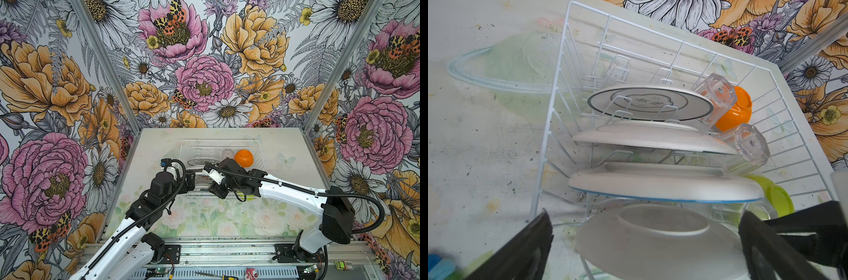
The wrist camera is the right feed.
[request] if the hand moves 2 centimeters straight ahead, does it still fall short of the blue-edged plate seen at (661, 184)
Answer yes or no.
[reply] Yes.
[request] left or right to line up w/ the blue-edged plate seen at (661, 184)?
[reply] Right, judging by the image.
